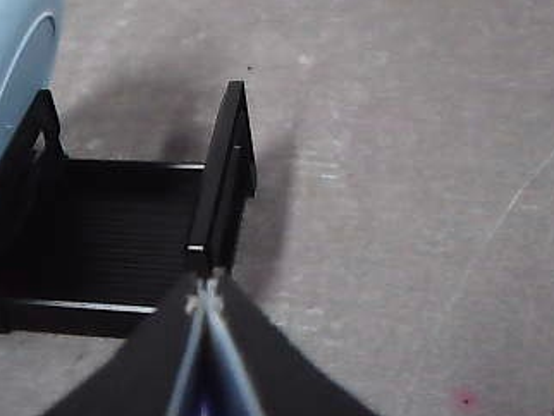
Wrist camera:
- The rack seen at (x=219, y=184) is how far from the camera? Write can't see it for anything that's not in the picture.
- 356 millimetres
